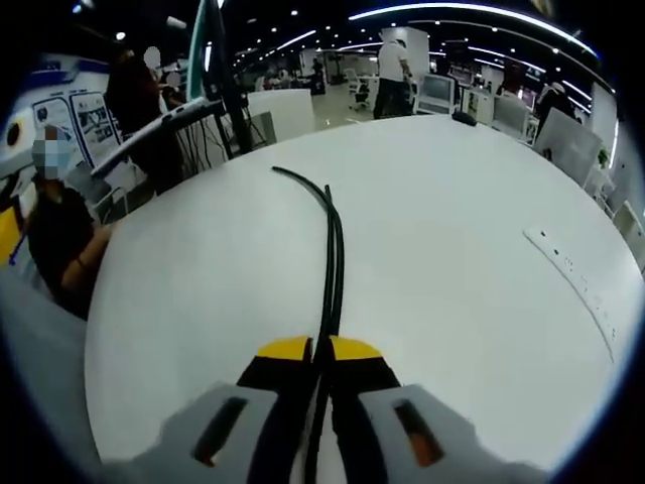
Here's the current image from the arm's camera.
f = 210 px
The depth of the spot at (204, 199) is 30.4 cm.
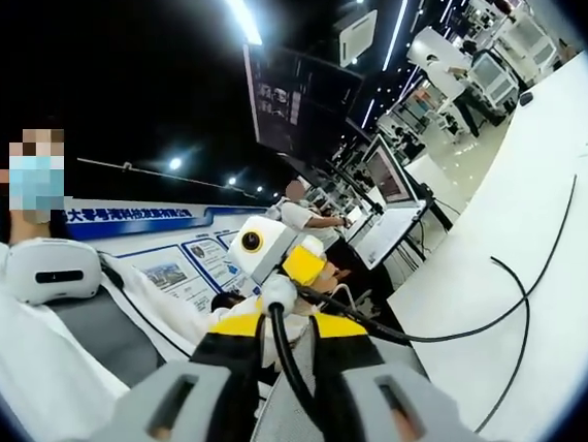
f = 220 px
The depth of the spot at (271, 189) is 535.1 cm.
